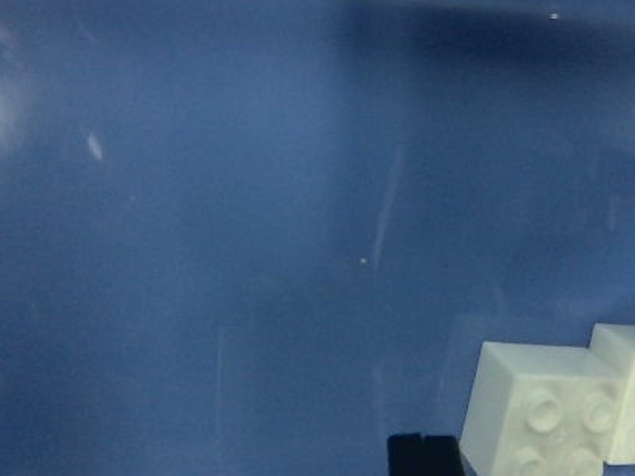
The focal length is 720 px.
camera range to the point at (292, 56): 156mm
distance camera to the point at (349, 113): 162mm
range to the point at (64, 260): 160mm
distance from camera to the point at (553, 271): 186mm
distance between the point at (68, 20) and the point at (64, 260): 50mm
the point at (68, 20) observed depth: 145mm
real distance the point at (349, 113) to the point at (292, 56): 18mm
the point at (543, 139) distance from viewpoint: 174mm
